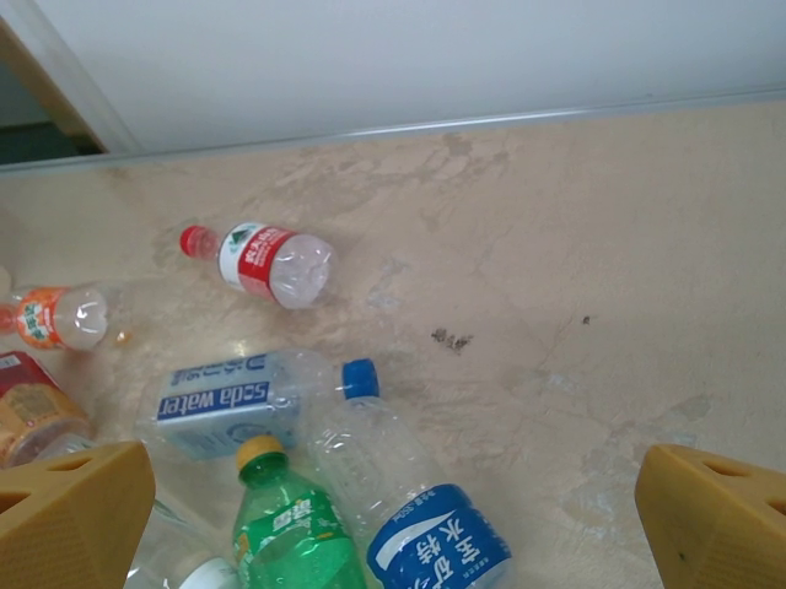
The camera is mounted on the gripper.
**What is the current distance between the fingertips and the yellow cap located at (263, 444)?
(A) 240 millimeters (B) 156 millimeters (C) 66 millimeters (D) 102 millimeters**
(A)

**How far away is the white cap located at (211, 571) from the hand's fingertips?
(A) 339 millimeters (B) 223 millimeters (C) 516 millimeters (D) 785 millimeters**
(B)

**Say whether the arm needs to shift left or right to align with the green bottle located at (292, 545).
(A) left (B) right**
(A)

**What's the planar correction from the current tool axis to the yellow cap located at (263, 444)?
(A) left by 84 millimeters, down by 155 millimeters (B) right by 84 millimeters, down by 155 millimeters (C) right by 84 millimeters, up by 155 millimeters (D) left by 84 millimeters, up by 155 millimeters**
(A)

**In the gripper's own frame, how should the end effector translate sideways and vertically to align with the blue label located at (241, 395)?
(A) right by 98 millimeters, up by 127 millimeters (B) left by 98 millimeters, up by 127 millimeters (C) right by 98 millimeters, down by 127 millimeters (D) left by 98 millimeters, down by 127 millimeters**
(D)

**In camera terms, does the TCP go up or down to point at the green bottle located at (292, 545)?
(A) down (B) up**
(A)

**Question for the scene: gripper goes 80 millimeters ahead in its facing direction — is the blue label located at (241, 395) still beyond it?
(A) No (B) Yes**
(B)

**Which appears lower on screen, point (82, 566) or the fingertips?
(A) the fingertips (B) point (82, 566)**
(B)

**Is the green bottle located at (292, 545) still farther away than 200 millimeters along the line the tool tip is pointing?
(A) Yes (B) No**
(B)

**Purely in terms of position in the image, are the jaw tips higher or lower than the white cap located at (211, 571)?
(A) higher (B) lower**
(A)

